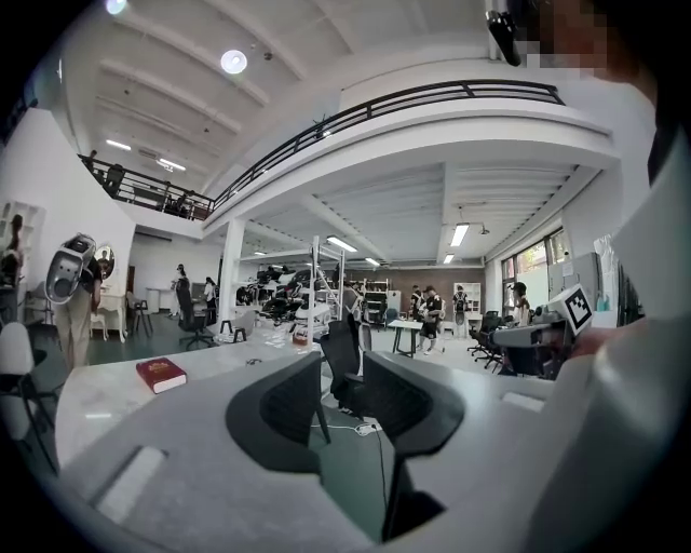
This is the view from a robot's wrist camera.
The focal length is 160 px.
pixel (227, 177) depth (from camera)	468 centimetres
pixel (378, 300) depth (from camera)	564 centimetres
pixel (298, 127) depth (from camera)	289 centimetres
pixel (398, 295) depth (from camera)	544 centimetres
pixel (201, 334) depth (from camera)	235 centimetres
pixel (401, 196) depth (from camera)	238 centimetres
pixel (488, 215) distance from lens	244 centimetres
